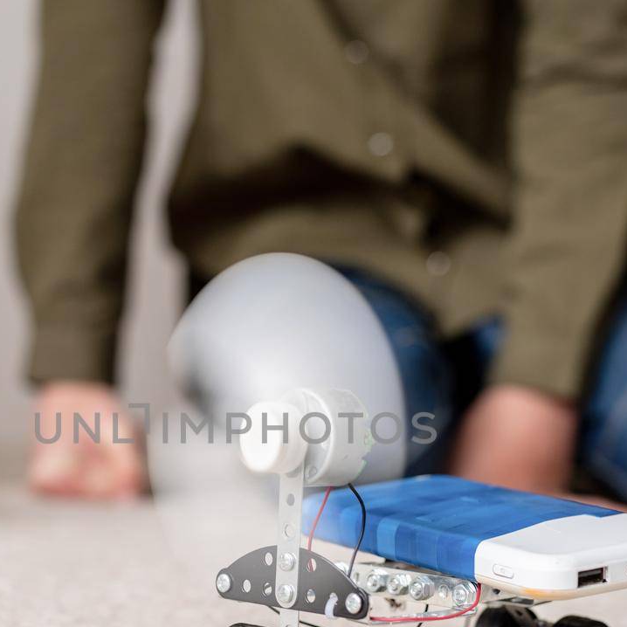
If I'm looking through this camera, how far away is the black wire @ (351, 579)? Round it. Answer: About 68 cm.
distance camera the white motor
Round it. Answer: About 67 cm.
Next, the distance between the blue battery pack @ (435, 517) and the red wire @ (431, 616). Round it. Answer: About 4 cm.
